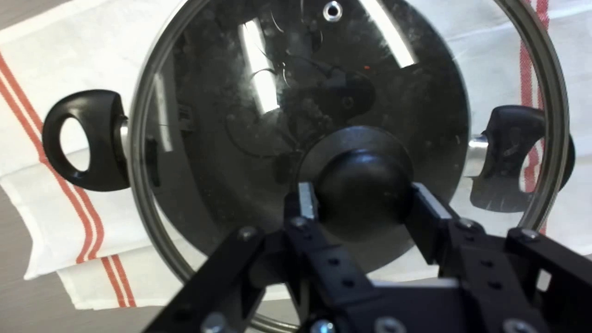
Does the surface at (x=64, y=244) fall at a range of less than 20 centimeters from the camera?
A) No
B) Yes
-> A) No
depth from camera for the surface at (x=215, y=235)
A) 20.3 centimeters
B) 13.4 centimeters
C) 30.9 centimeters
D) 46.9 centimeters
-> A) 20.3 centimeters
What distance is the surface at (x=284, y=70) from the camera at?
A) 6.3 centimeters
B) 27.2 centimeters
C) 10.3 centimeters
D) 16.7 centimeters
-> D) 16.7 centimeters
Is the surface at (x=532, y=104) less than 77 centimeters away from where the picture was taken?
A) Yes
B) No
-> A) Yes
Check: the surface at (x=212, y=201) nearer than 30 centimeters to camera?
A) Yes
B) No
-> A) Yes
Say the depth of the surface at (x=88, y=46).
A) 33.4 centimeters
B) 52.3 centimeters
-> A) 33.4 centimeters
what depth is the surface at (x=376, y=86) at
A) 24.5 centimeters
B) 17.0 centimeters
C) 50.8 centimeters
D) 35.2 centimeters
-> B) 17.0 centimeters
